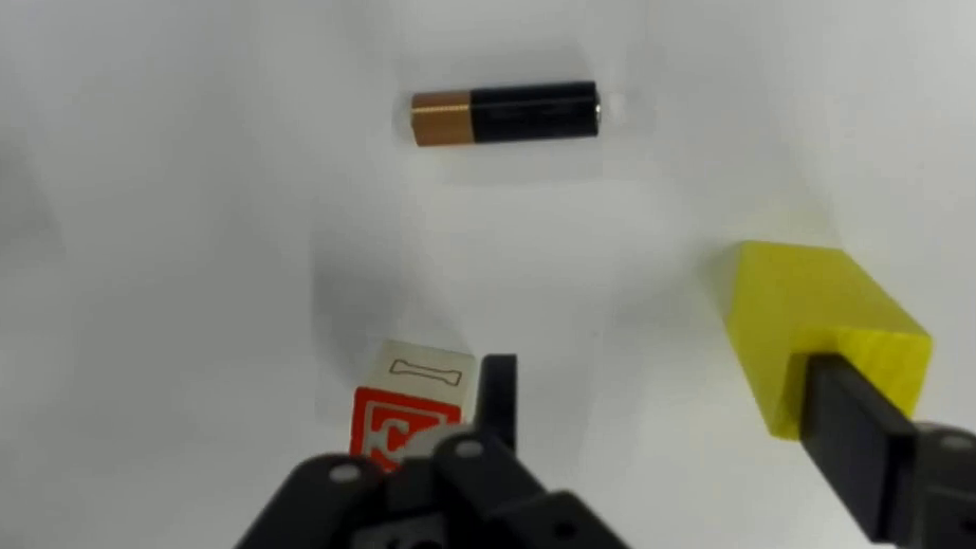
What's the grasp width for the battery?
1.3cm
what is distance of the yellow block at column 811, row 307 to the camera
16.8cm
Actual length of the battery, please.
4.6cm
